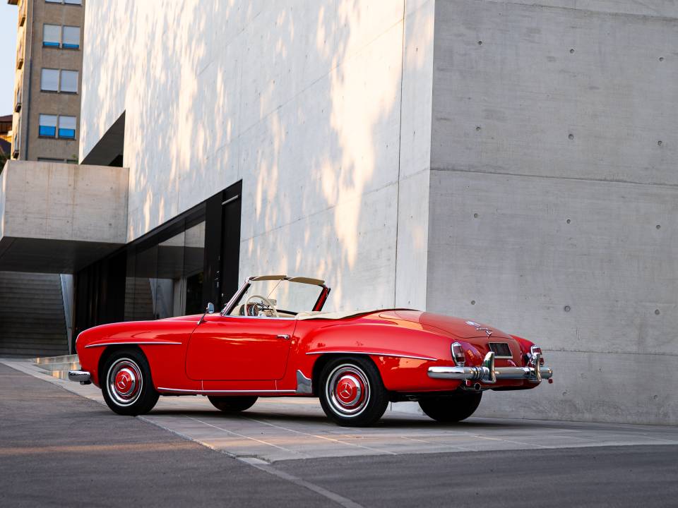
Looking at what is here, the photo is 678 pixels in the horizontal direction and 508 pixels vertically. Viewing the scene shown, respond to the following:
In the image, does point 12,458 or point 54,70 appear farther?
point 54,70

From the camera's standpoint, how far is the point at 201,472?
540 cm

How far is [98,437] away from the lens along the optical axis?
711cm

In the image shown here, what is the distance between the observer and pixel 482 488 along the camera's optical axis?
16.0ft

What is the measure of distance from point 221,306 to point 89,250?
43.8 ft

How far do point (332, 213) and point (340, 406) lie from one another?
5.78 metres

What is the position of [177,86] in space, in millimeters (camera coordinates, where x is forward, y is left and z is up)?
(22938, 3776, 3925)

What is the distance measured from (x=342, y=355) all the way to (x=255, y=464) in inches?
90.9

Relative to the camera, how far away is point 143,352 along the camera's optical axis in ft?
29.3

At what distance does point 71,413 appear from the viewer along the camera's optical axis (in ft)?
31.0

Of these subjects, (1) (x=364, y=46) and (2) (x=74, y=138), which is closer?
(1) (x=364, y=46)

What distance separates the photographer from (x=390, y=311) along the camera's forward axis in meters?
8.32

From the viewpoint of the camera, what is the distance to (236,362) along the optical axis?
839cm

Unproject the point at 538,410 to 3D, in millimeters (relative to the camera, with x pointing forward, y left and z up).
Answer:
(10750, -2188, -1716)

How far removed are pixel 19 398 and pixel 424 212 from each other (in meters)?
5.43

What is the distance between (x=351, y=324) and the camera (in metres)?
7.91

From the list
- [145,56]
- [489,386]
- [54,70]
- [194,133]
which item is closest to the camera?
[489,386]

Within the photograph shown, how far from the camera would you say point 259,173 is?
16.6 m

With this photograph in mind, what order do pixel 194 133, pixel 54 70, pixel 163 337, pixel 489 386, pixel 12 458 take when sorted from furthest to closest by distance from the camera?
pixel 54 70 → pixel 194 133 → pixel 163 337 → pixel 489 386 → pixel 12 458

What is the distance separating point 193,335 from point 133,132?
20.3m

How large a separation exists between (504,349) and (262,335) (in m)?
2.04

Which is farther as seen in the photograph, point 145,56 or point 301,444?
point 145,56

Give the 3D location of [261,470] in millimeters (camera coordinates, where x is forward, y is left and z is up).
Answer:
(5406, 427, -1198)
